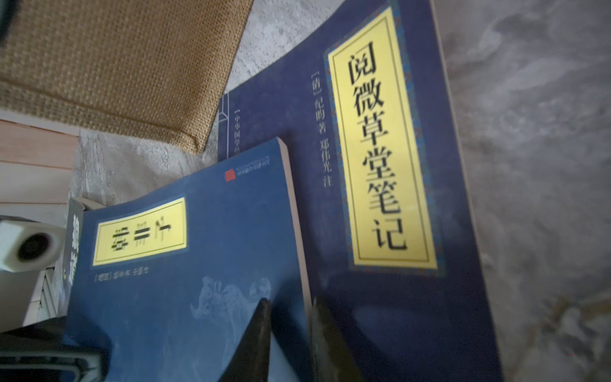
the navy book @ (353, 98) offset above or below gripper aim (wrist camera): Up by 8 centimeters
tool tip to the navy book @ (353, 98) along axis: 4 centimeters
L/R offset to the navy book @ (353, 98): Right by 3 centimeters
